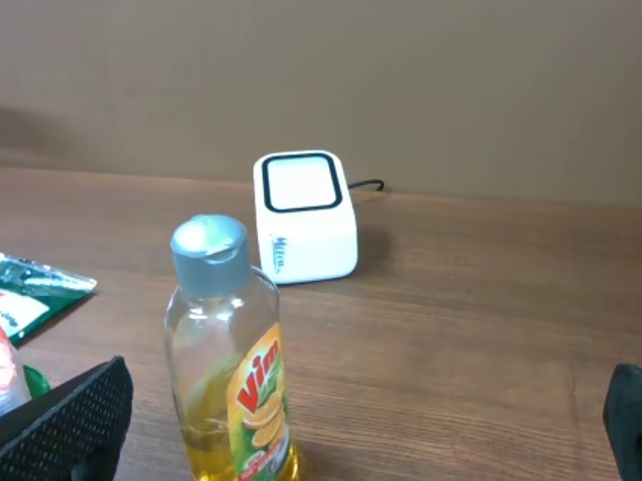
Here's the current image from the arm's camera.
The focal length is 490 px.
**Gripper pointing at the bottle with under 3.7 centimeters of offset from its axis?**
no

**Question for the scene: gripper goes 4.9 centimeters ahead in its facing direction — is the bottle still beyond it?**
yes

